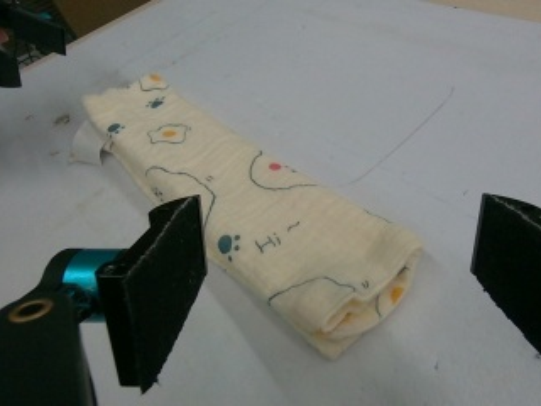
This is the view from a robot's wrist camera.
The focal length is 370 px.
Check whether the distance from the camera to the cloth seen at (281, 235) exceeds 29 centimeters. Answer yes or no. no
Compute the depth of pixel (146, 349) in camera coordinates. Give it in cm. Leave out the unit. 7.2
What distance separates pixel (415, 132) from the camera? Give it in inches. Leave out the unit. 9.4
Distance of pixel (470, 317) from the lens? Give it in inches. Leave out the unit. 6.2
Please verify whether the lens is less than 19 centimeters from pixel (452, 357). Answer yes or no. yes
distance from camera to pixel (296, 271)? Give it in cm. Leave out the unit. 16.8
